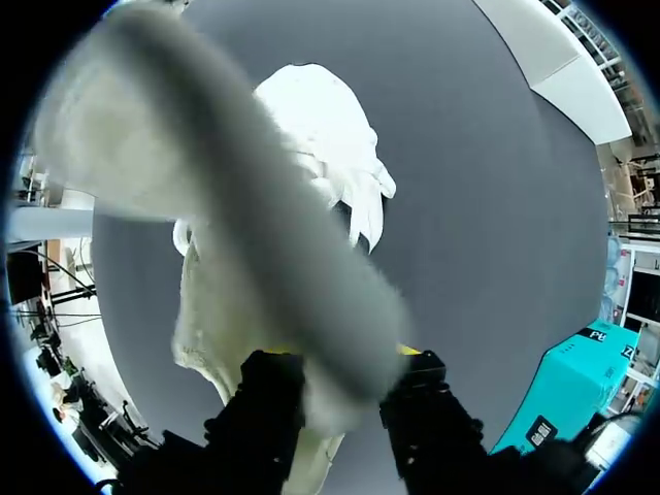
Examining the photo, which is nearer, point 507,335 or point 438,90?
point 438,90

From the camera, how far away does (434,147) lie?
6.58 inches

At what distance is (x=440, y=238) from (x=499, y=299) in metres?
0.100

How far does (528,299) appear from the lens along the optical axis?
0.183 m

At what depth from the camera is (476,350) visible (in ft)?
0.602

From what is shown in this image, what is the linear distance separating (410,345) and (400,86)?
0.250 meters

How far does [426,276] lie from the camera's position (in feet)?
0.573

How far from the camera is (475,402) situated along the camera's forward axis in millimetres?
191

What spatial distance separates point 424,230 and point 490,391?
0.234 metres

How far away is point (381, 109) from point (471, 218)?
0.129 m

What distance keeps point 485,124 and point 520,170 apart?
0.066 m

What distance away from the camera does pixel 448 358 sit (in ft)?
0.597

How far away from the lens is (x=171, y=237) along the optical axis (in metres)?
0.162

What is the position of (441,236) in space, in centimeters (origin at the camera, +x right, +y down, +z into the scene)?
(8.4, -1.5, 17.3)

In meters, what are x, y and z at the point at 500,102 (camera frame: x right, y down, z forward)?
(0.194, -0.188, 0.165)

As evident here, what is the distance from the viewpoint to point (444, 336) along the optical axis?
18.0 centimetres

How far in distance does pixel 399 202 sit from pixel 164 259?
233 mm

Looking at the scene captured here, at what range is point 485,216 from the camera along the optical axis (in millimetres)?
173

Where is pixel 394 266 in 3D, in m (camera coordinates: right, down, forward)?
(0.040, 0.010, 0.173)
